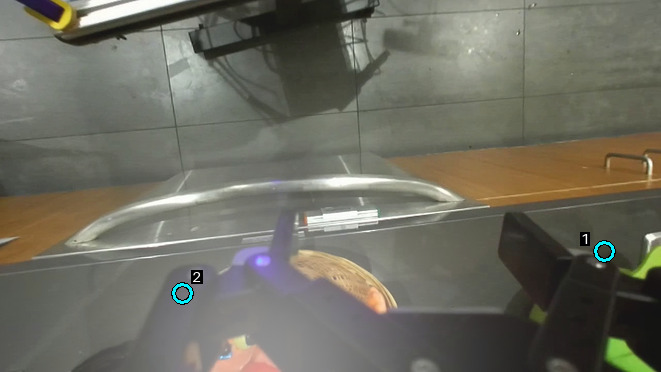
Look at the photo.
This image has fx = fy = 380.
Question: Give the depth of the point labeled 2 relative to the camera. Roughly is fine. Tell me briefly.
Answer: Relative to the camera, the point labeled 2 sits at a depth of 10 cm.

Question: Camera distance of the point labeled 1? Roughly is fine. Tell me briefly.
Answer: The camera sees the point labeled 1 at a depth of 51 cm.

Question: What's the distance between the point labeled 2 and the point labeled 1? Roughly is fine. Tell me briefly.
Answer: Taking depth into account, the point labeled 2 and the point labeled 1 are 59 cm apart.

